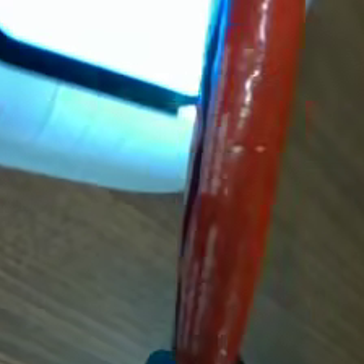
[INFO] sensor-to-white scanner at (57, 41) distance: 4.6 inches.
[INFO] pixel (22, 335) z distance from camera: 7.3 inches.
[INFO] depth reading for pixel (20, 83): 4.7 inches.
[INFO] the white scanner at (57, 41) → pixel (191, 363) length: 3.1 inches.
